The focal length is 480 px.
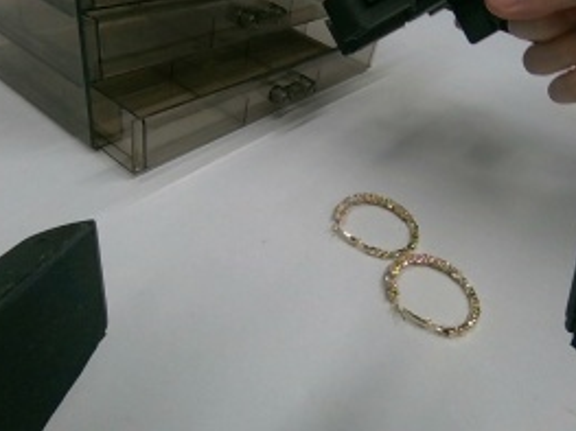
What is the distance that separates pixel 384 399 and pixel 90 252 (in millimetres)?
130

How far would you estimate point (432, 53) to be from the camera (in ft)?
1.39

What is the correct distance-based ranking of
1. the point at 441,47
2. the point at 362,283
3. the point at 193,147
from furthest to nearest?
the point at 441,47
the point at 193,147
the point at 362,283

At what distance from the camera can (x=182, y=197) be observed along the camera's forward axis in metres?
0.23

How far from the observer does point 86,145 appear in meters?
0.25

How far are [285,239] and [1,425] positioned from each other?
16.5 cm

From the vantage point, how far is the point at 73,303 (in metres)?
0.08

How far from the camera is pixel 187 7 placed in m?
0.24

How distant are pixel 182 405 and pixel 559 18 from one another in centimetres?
24.0

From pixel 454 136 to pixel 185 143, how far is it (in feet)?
0.60

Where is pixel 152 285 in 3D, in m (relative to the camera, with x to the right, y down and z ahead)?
(-0.054, 0.028, 0.192)

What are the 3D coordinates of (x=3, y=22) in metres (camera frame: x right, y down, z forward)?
(-0.150, -0.102, 0.249)

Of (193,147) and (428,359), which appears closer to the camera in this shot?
(428,359)

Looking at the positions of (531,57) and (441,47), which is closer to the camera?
(531,57)

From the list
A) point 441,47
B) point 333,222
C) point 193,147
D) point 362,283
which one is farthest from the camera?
point 441,47

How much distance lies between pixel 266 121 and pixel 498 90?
21.8cm

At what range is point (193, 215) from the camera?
0.738 ft

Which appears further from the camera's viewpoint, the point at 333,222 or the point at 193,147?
the point at 193,147

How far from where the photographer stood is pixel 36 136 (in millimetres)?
246

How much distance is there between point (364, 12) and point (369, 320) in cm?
15.0

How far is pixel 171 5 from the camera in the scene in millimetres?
237

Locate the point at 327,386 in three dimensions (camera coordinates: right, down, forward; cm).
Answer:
(1.4, 6.2, 17.3)

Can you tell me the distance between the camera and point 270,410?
0.16 m
